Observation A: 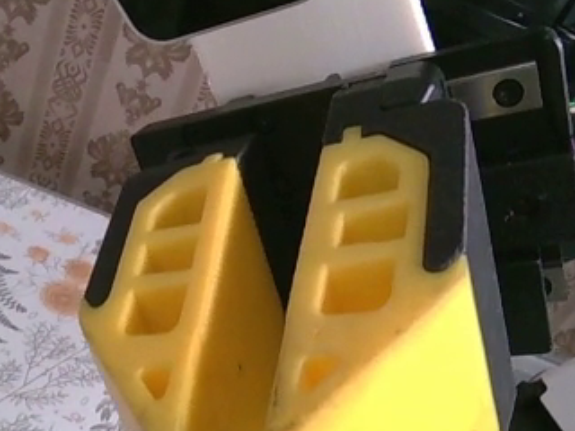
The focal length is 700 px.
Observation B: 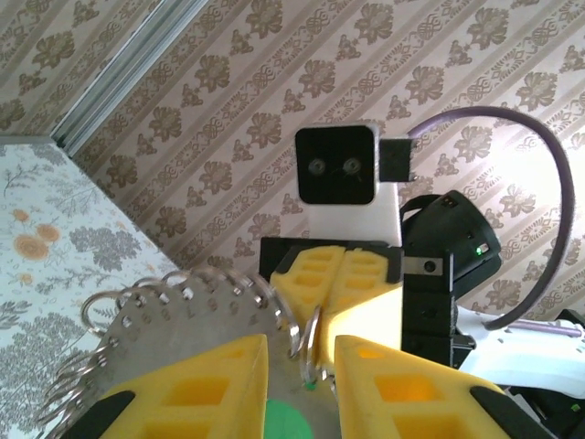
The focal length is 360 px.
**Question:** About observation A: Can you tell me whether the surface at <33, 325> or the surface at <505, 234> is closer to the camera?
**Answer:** The surface at <505, 234>.

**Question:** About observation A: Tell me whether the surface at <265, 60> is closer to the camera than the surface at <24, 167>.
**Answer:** Yes.

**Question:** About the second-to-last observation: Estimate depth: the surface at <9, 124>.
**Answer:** Approx. 72.5 centimetres.

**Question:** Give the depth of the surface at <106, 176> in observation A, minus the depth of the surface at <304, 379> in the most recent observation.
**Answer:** 64.4 centimetres.

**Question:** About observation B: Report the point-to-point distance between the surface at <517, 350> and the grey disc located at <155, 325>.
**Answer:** Approx. 32.4 centimetres.

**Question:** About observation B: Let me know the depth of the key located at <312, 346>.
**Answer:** Approx. 10.6 centimetres.

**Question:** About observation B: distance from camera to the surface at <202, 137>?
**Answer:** Approx. 69.1 centimetres.

